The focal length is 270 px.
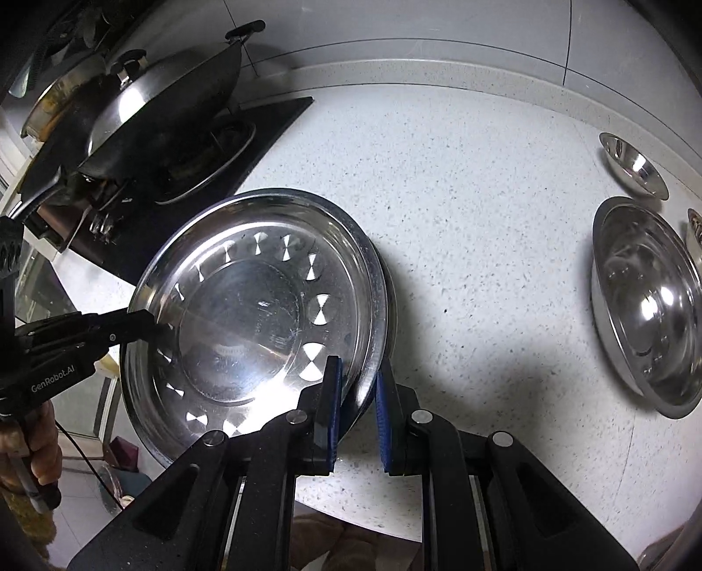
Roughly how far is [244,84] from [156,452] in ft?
2.09

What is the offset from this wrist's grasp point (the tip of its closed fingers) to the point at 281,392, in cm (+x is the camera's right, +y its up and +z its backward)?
(-4.0, -1.5, -0.7)

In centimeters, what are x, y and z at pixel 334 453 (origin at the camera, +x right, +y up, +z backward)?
(-0.6, -4.7, -7.2)

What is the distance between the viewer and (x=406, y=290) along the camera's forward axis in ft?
0.63

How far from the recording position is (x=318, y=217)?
17.0 cm

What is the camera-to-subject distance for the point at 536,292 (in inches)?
6.85

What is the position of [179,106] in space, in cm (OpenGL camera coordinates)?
(-19.6, 21.4, -19.9)

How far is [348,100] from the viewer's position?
1.152 ft

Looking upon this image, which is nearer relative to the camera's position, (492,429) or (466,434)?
(466,434)

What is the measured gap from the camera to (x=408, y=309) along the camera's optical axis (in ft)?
0.61

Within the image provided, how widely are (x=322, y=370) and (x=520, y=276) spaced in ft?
0.53

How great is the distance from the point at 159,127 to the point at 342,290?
290 millimetres

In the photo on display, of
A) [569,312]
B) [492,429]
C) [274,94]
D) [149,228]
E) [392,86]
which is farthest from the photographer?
[274,94]

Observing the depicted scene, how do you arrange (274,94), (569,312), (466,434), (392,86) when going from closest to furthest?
(466,434) → (569,312) → (392,86) → (274,94)

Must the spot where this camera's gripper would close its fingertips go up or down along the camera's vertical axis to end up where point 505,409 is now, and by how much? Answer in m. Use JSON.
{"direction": "down", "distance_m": 0.037}

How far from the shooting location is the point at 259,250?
17.9cm

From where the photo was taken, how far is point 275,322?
156 millimetres

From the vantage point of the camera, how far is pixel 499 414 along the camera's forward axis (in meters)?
0.14

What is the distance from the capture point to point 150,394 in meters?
0.14

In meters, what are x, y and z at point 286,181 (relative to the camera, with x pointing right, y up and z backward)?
(-0.074, 0.126, -0.272)

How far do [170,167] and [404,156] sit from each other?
0.34m

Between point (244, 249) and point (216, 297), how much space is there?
4.0cm

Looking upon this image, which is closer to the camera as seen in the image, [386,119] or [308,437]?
[308,437]

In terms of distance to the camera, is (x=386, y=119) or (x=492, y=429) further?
(x=386, y=119)

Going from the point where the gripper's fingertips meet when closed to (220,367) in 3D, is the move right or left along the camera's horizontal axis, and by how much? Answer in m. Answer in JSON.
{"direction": "left", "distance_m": 0.082}

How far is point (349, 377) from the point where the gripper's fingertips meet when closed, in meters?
0.005

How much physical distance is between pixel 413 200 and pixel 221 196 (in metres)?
0.22
